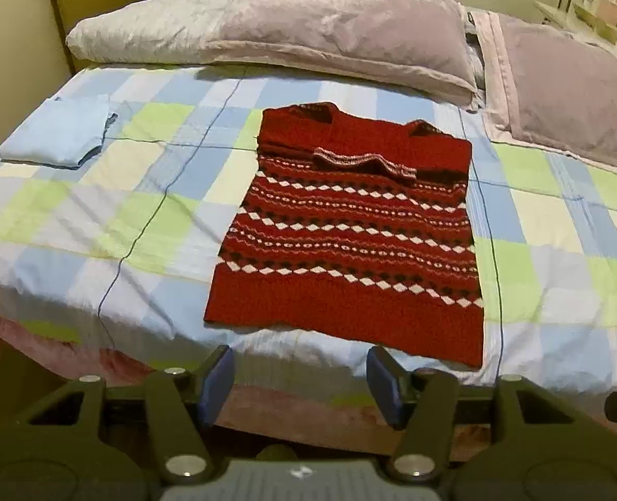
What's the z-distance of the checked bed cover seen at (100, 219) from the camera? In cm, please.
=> 61.4 cm
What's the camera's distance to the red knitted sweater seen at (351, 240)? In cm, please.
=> 59.2 cm
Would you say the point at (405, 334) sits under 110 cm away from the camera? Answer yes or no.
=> yes
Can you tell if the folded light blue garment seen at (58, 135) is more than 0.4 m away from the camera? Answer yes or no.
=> yes
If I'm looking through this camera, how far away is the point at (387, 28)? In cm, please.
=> 86.8 cm
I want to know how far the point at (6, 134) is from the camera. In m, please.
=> 1.557 m
